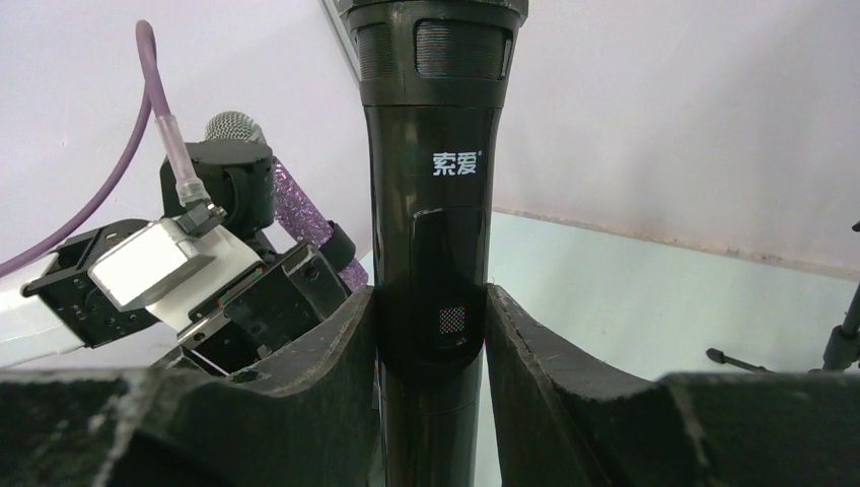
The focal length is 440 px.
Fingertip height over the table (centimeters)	42
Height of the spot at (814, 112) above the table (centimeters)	22
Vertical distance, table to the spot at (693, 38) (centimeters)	31
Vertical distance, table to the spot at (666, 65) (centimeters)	28
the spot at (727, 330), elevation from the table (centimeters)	0
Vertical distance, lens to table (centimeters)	52
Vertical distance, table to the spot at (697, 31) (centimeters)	32
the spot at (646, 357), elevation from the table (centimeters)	0
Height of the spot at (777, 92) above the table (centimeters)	24
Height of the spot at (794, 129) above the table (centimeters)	20
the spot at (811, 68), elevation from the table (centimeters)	27
